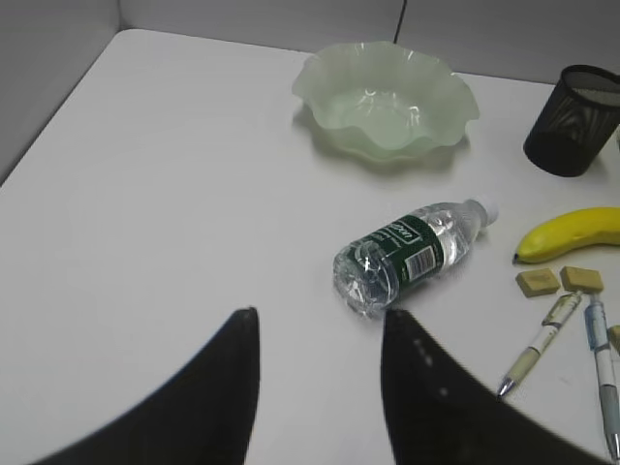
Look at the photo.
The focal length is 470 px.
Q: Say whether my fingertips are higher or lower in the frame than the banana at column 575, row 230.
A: lower
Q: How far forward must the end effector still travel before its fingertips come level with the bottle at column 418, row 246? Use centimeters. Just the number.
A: 25.9
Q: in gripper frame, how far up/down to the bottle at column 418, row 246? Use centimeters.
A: 8.9 down
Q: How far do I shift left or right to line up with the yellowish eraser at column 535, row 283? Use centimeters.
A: 20.0 to the right
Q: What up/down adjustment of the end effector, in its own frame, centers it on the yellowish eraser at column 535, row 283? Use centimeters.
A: 13.9 down
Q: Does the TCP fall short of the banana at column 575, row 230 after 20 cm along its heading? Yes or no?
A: yes
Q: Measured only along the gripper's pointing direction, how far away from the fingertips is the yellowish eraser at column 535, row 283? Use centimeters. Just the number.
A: 28.8
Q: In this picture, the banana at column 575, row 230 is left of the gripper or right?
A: right
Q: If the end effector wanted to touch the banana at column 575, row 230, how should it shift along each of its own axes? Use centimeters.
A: 25.3 to the right, then 10.5 down, then 33.2 forward
